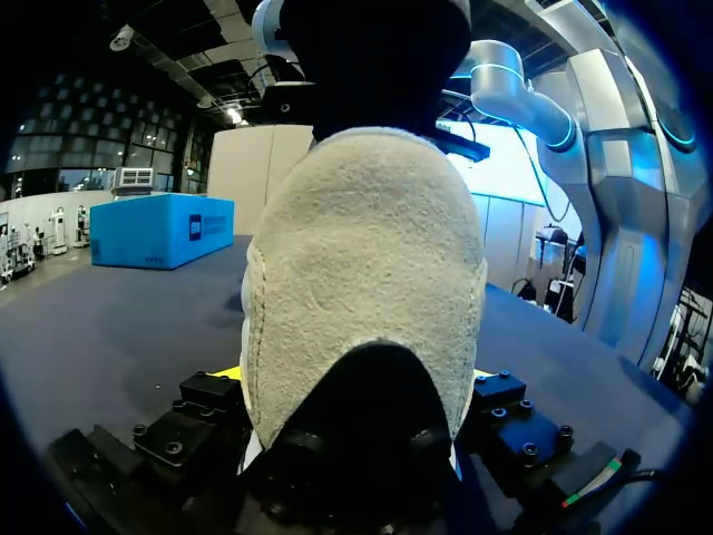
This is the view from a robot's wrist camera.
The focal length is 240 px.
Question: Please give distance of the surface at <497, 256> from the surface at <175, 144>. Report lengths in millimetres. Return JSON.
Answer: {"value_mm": 7272}

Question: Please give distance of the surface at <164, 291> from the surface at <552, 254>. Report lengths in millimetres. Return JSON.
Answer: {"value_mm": 3127}

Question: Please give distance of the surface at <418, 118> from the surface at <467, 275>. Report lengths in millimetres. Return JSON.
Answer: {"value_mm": 79}

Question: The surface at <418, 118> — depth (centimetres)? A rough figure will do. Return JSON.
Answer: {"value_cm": 9}

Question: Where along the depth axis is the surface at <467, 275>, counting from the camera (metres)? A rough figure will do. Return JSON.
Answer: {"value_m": 0.06}

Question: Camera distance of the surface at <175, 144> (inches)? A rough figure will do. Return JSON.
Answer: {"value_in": 162}

